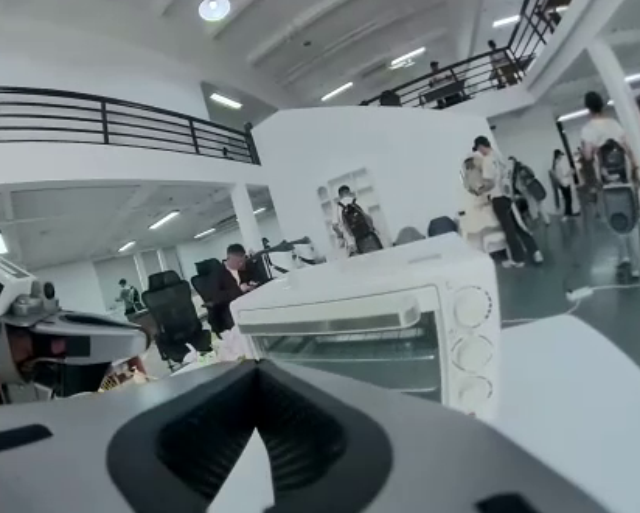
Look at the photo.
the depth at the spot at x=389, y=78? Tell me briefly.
About 5.83 metres from the camera.
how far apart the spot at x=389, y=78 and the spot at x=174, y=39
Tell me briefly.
Approximately 5.59 metres.
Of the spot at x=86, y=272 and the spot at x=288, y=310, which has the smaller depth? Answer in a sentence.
I'd say the spot at x=288, y=310.
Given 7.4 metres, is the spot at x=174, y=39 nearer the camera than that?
Yes
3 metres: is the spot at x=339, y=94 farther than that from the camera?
Yes
